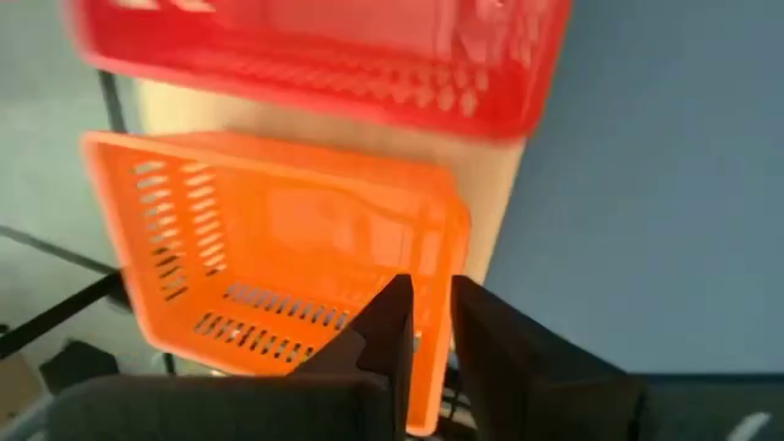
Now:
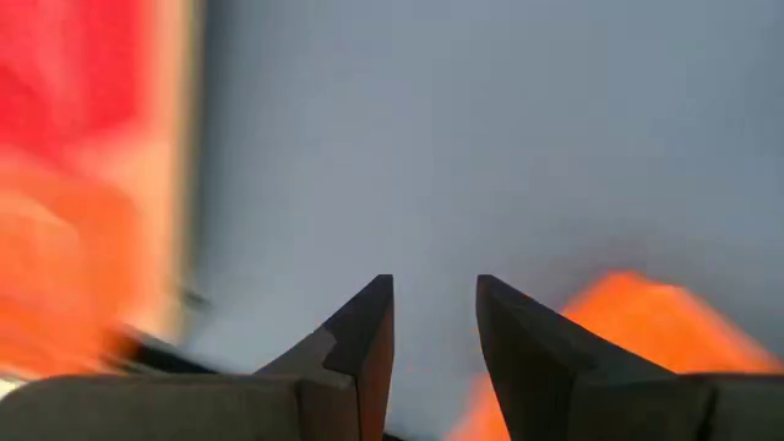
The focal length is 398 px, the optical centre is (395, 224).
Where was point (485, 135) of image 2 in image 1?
out of view
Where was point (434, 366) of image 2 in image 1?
out of view
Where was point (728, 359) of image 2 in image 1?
out of view
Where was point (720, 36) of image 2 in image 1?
out of view
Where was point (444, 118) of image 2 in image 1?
out of view
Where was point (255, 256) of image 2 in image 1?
[567, 242]
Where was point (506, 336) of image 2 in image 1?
on the gripper
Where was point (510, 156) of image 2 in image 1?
out of view
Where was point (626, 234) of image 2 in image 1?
out of view
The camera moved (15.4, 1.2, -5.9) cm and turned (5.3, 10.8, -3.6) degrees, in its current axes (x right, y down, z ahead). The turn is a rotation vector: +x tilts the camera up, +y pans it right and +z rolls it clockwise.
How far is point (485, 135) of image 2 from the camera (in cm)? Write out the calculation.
Same point in image 1: out of view, so can't triangulate
Depth by eye ≈ 23.6 cm
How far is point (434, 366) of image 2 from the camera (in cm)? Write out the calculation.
Same point in image 1: out of view, so can't triangulate
Depth by eye ≈ 29.7 cm
